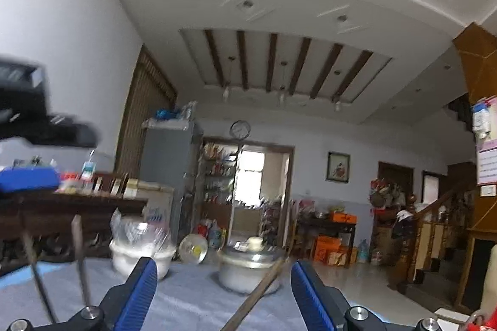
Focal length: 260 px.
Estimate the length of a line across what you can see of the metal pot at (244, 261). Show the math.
Real span: about 16.1 cm
Opposite edges: (222, 285), (262, 241)
Apparent span = sqrt((262 - 222)^2 + (285 - 241)^2) = 59 px
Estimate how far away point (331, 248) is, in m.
4.013
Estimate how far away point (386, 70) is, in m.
2.594
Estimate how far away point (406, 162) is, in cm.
438.6
